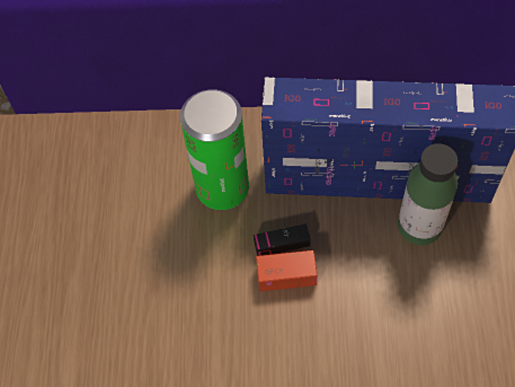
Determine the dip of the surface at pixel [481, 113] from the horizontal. ~0°
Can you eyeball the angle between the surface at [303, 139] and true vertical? ~0°
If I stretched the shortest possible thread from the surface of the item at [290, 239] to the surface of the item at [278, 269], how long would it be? ~0.3 in
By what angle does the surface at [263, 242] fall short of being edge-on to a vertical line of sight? ~88°
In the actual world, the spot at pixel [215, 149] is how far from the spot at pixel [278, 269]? ~5.0 in
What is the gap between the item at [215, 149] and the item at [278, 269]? ~2.5 in
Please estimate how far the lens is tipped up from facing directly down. ~29°
